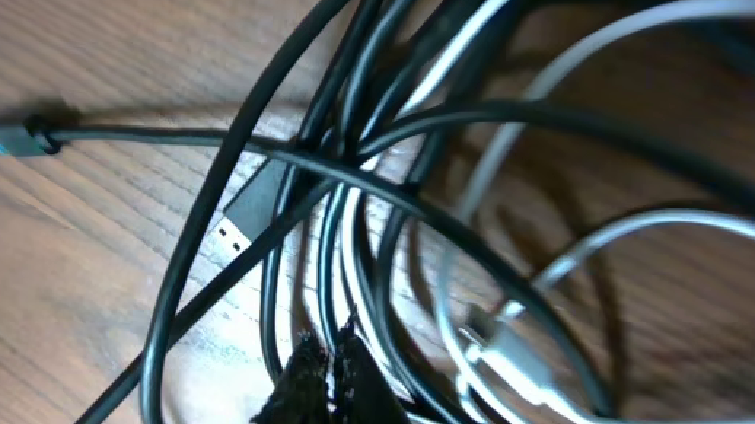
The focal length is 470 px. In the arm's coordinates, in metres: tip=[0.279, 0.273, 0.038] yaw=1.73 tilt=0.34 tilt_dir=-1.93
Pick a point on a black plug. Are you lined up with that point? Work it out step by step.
Black plug: at (13, 136)
Spot straight below the gripper: (357, 299)
Offset right in the picture ≈ -0.112 m
Offset up in the picture ≈ 0.040 m
Picture right, in the arm's axes = (cos(yaw), sin(yaw)) = (cos(1.73), sin(1.73)) = (-0.159, 0.987)
Picture up, in the arm's axes = (-sin(yaw), cos(yaw)) = (-0.987, -0.159)
Move = offset right × picture right + offset up × picture up = -0.112 × (-0.159, 0.987) + 0.040 × (-0.987, -0.159) = (-0.022, -0.117) m
Target = tip + move = (0.279, 0.273) + (-0.022, -0.117) = (0.257, 0.156) m
Distance to move = √((-0.022)² + (-0.117)²) = 0.119 m
Lined up (within 0.02 m)? 0.119 ≥ 0.02, so no
